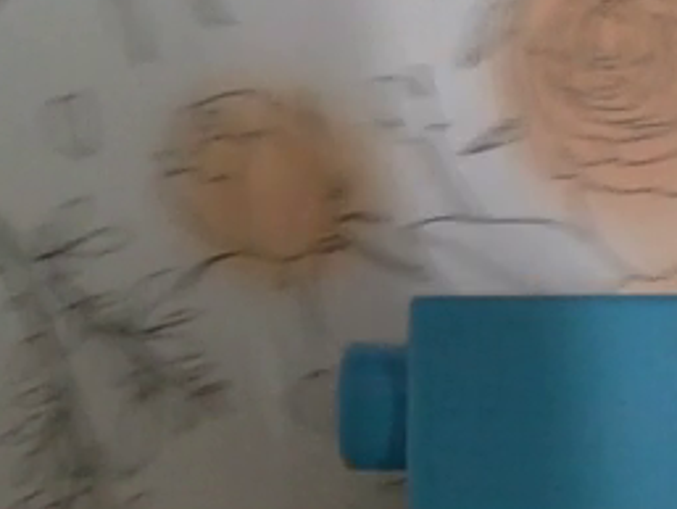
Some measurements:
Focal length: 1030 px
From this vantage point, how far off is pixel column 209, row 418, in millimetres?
~105 mm

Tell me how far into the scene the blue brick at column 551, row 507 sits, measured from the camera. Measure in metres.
~0.068 m

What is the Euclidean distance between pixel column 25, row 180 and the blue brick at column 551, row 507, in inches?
~2.7 in

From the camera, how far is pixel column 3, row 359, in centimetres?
~11.0 cm

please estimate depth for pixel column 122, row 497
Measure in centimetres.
~10.6 cm

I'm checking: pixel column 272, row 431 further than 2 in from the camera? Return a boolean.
true

